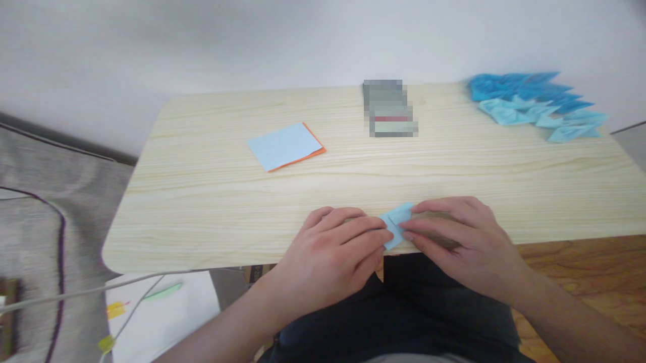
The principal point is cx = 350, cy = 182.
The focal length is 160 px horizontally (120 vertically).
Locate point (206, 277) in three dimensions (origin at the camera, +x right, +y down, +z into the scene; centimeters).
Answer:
(-39.3, 34.4, 43.7)

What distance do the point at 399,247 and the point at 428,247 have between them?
0.039 m

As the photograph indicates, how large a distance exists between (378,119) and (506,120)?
226mm

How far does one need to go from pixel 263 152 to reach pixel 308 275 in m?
0.227

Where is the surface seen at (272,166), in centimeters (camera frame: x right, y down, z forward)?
(-11.8, -3.4, 24.3)

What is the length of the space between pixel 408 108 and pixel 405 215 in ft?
0.796

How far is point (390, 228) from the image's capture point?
21.5 centimetres

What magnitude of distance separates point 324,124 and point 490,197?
0.311m

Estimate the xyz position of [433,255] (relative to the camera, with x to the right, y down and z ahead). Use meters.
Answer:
(0.095, 0.110, 0.180)

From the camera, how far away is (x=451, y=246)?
182 mm

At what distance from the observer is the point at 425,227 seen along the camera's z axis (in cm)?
18.3

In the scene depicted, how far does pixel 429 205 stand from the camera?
0.638 ft

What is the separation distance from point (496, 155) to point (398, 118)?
0.595 feet

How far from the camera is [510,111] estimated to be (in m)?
0.277

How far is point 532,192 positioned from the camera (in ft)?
0.817

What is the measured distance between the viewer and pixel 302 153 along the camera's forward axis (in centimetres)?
25.4

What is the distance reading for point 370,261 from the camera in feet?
0.568

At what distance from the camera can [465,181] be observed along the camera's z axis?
24.8cm
